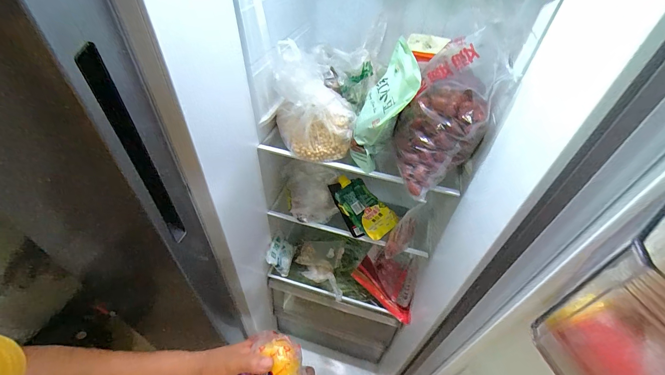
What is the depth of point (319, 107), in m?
0.510
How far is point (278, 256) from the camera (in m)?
0.878
